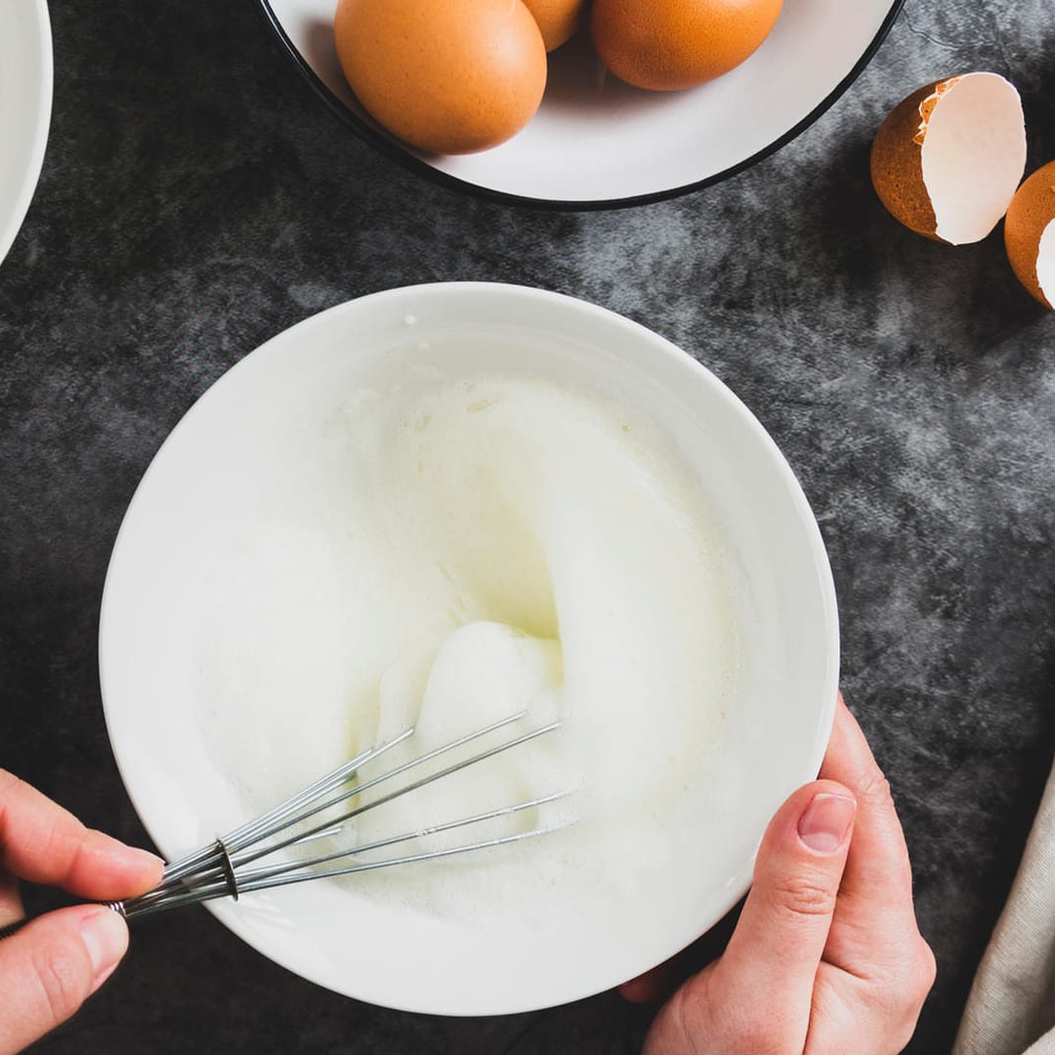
<question>How broad is the cracked eggshell seen at (951, 157)?</question>
<answer>Around 40 mm across.</answer>
<question>how far the cracked eggshell seen at (951, 157) from the metal whisk seen at (296, 830)</question>
<answer>~252 mm</answer>
<question>width of the white ceramic bowl seen at (301, 403)?</question>
<answer>I'd estimate 180 mm.</answer>
